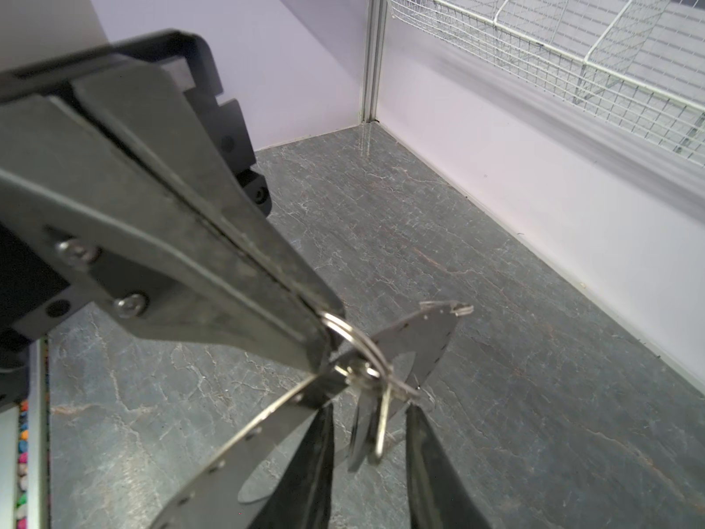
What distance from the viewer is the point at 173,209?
63mm

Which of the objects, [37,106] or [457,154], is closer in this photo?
[37,106]

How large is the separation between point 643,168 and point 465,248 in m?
0.27

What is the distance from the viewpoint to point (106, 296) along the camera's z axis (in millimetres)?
86

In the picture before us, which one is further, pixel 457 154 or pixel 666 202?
pixel 457 154

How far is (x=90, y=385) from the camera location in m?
0.37

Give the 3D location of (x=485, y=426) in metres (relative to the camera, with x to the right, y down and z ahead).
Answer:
(0.162, 0.183, 0.357)

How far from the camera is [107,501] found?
307mm

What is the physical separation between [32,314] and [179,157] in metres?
0.07

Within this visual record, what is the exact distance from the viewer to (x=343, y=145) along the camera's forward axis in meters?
0.72

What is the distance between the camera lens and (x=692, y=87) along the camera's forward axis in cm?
31.4

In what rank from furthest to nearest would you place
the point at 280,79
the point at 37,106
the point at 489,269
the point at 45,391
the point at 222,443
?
the point at 280,79
the point at 489,269
the point at 45,391
the point at 222,443
the point at 37,106

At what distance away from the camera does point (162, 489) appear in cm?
31.2

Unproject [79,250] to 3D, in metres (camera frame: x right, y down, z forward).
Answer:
(-0.066, -0.003, 0.075)

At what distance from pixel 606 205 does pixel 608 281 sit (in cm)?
12.3

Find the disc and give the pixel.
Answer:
[420,339]

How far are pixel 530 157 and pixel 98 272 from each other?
0.61m

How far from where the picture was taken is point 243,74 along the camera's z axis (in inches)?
25.04
